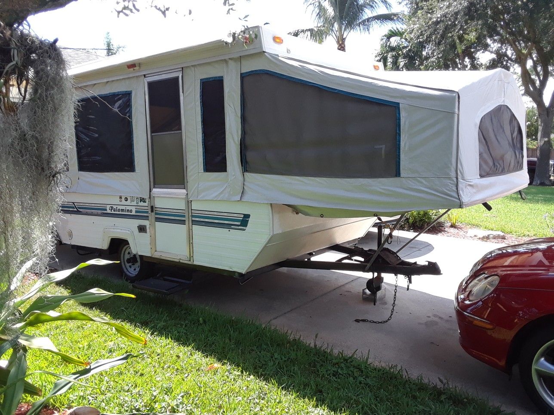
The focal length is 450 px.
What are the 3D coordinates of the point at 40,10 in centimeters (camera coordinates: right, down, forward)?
(-116, -96, 221)

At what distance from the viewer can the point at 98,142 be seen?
6031 millimetres

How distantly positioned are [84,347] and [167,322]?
88 cm

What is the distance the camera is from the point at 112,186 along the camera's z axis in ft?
19.2

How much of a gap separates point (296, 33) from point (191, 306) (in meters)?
21.8

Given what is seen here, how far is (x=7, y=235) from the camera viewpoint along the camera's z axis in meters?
2.40

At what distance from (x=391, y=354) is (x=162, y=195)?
3.11 metres

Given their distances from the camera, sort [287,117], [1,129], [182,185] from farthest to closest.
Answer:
[182,185], [287,117], [1,129]

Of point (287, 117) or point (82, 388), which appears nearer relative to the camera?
point (82, 388)

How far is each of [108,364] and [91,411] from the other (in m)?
0.29

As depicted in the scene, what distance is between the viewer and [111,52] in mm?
5461

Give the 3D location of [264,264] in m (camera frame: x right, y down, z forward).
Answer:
(-0.14, 0.63, 4.97)

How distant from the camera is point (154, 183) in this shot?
5520mm

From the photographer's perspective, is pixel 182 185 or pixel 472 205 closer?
pixel 472 205

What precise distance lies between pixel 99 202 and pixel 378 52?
2084 cm

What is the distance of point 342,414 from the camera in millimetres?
3111

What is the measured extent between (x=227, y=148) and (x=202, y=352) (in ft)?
6.88

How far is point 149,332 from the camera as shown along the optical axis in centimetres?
444

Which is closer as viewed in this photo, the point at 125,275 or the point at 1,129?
the point at 1,129

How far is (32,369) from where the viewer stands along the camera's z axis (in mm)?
3660

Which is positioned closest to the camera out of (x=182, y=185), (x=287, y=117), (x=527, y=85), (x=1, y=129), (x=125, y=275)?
(x=1, y=129)

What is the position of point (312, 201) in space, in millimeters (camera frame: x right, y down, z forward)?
(335, -60, 4297)

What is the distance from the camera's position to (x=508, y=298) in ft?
10.7
